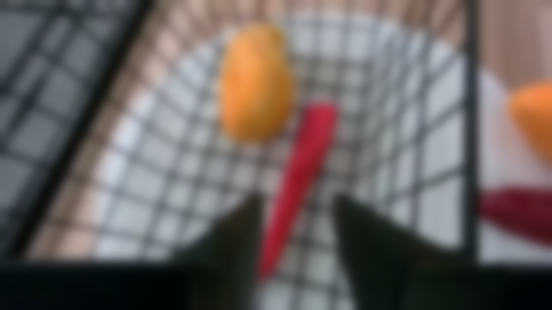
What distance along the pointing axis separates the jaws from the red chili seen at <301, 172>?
98 millimetres
